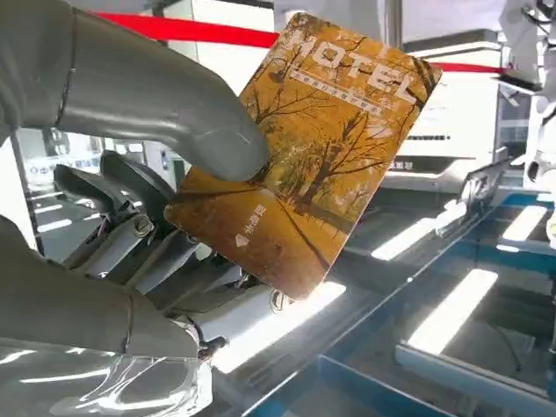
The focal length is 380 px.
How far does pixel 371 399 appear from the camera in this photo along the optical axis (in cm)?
224.8

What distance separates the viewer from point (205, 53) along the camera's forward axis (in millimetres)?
2957

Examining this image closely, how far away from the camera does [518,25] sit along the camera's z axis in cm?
262.2

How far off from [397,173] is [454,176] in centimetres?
100.0

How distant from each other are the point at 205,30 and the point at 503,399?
2.391m

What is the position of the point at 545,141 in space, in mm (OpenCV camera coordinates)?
(1060, -266, 1575)

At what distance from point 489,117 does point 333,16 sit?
21.096 ft

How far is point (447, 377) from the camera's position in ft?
7.665

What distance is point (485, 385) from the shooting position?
219.9cm

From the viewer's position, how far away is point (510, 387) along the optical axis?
6.960 feet

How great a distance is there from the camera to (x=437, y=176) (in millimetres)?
7080

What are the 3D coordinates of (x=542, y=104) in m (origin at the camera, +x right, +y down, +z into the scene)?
(1.041, -0.413, 1.563)

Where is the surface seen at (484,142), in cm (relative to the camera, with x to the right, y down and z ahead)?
(350.0, -112.2, 668.5)

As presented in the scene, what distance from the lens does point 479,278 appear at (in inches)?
131.15

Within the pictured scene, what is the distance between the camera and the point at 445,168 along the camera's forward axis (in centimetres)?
706.2

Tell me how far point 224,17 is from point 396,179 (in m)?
5.208
